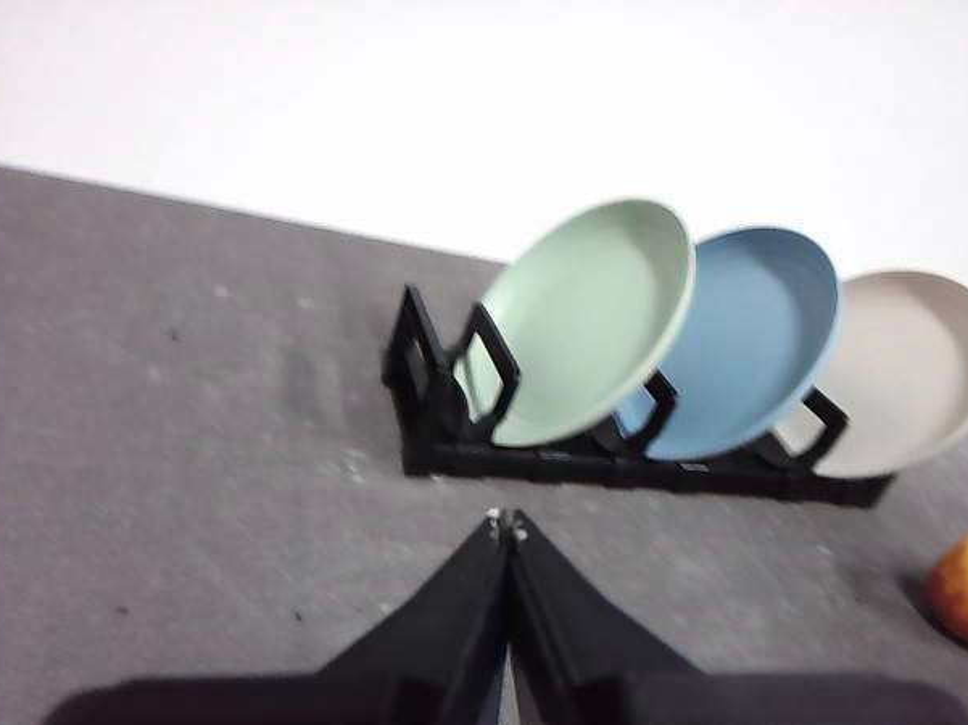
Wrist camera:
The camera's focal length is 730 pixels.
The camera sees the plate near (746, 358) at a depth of 51.9 centimeters.
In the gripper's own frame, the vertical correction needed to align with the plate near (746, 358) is 9.0 centimeters down.
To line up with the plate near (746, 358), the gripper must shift right.
